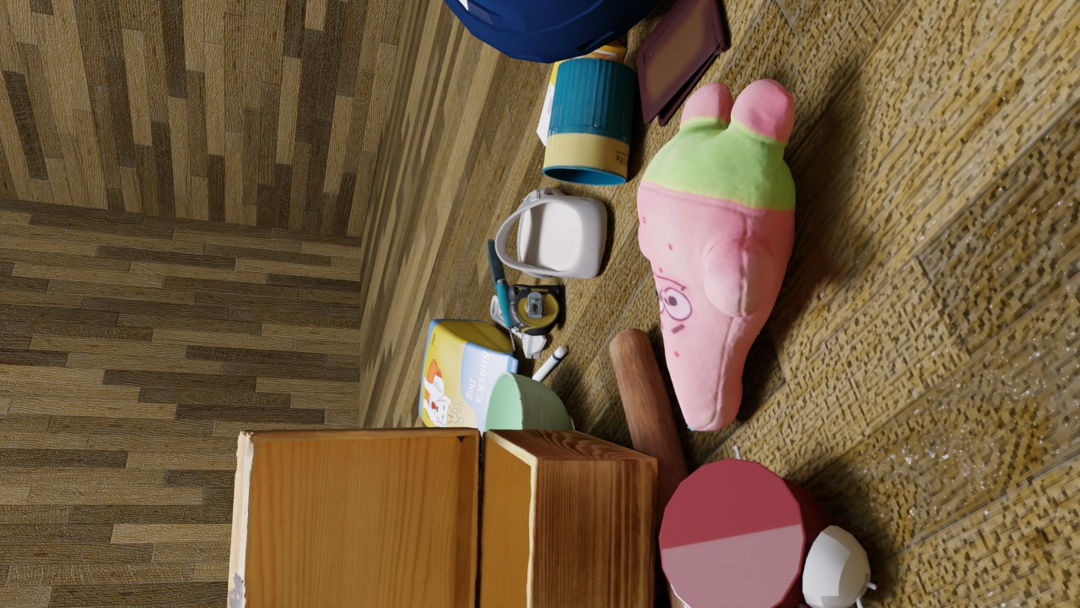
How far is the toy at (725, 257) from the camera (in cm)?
51.6
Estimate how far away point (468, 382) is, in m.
1.023
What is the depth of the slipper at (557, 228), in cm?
89.2
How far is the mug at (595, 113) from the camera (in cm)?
76.8
